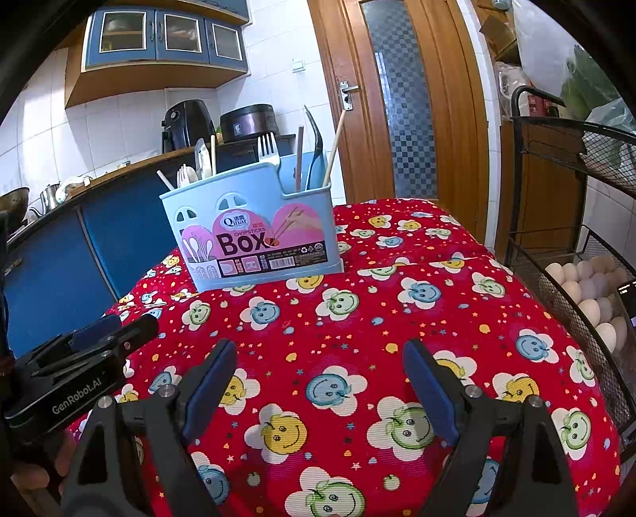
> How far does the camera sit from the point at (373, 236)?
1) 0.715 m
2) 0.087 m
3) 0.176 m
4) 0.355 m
4
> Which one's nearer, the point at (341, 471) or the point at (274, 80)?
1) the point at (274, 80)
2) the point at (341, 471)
2
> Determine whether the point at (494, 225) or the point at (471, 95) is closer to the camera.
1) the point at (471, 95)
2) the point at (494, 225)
1
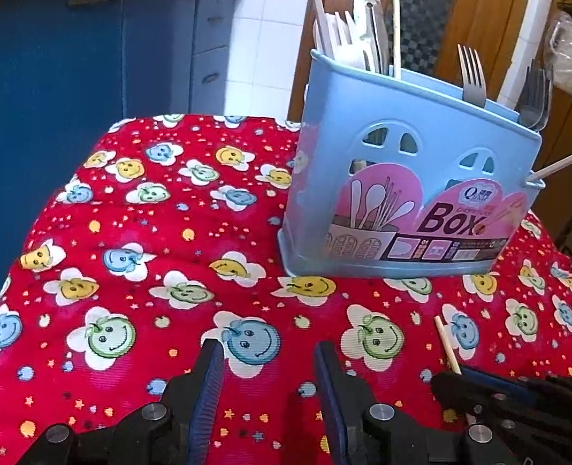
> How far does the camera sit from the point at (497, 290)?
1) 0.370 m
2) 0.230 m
2
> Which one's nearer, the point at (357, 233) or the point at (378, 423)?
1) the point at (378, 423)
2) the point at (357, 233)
1
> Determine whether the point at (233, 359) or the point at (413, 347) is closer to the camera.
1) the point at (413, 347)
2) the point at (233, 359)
2
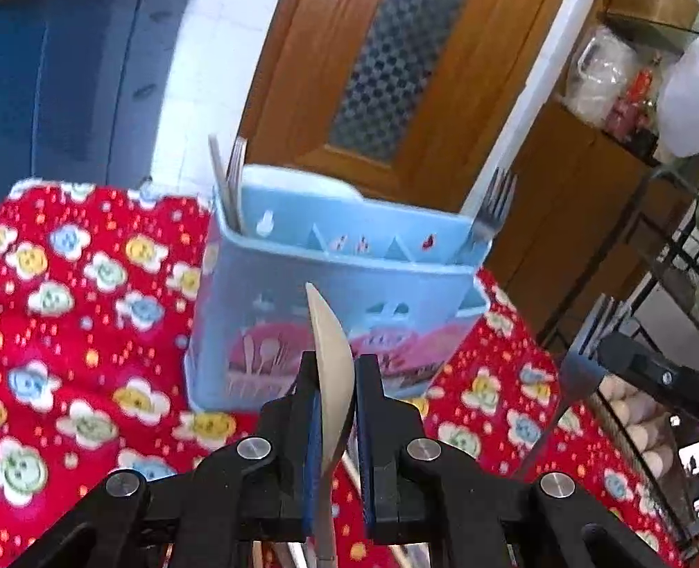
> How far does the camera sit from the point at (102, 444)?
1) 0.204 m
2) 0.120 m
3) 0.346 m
1
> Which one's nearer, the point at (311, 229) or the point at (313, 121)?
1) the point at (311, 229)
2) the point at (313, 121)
1
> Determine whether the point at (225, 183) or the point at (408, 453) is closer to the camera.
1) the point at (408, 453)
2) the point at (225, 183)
1
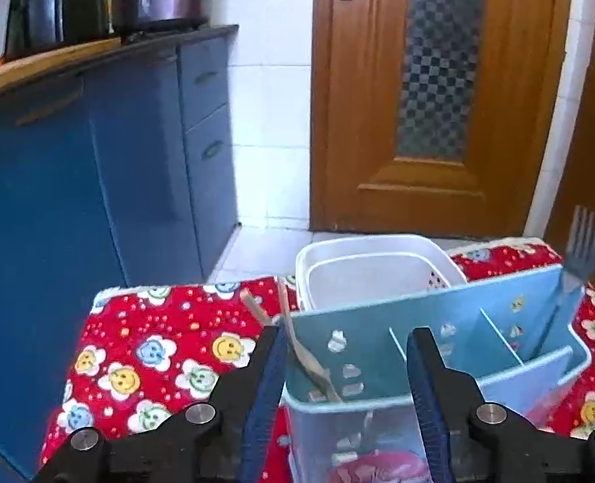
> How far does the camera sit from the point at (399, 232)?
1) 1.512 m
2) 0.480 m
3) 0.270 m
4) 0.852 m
1
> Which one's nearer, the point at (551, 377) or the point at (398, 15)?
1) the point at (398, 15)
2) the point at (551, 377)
2
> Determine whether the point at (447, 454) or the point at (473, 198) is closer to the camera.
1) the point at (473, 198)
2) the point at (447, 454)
2
